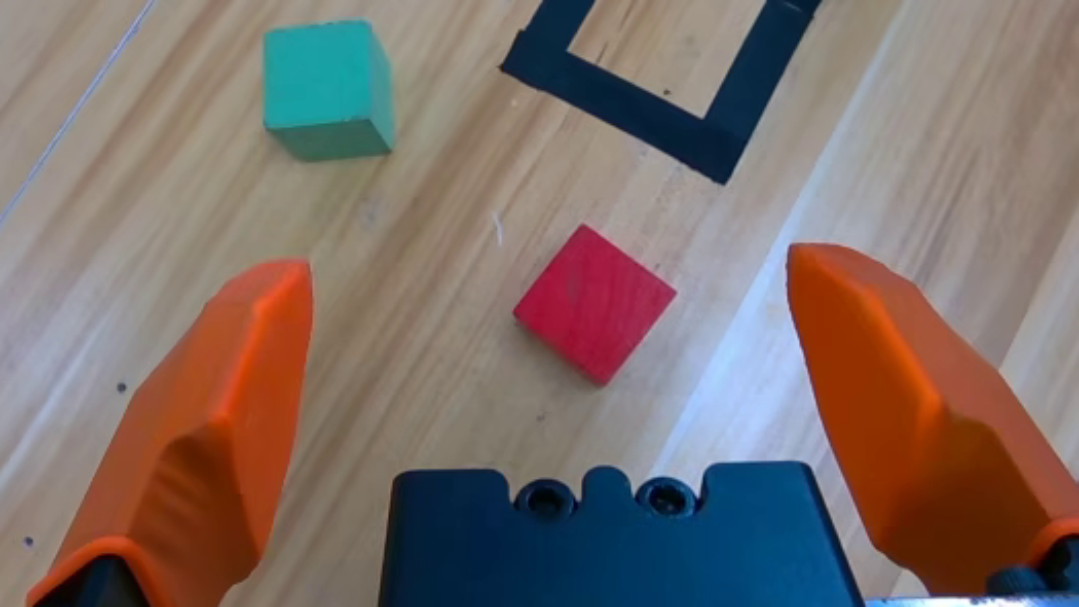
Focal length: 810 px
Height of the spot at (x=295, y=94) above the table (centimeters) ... 4
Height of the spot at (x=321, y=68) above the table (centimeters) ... 4
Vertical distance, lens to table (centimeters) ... 31
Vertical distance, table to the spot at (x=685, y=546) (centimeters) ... 23
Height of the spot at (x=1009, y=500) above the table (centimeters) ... 22
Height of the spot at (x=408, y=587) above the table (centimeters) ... 24
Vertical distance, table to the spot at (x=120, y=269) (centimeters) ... 0
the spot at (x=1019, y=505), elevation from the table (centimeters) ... 22
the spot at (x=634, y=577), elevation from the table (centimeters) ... 24
